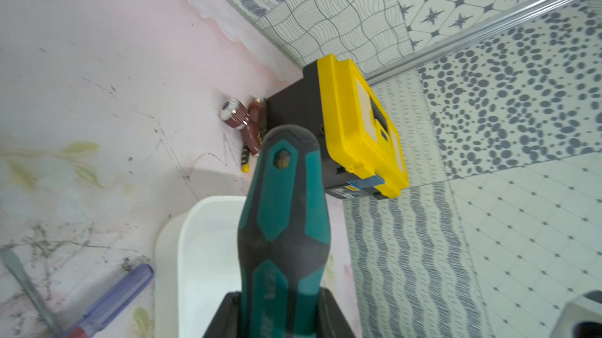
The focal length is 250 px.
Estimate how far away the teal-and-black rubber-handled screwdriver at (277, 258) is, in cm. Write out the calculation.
Physical span ≈ 2.7 cm
Edge pixels: (239, 258), (326, 258)
Apparent span = 326 - 239 = 87 px
Distance from the camera = focal length * physical span / apparent span = 250 * 2.7 / 87 = 7.8 cm
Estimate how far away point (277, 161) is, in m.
0.082
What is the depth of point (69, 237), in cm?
21.5
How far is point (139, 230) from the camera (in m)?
0.262
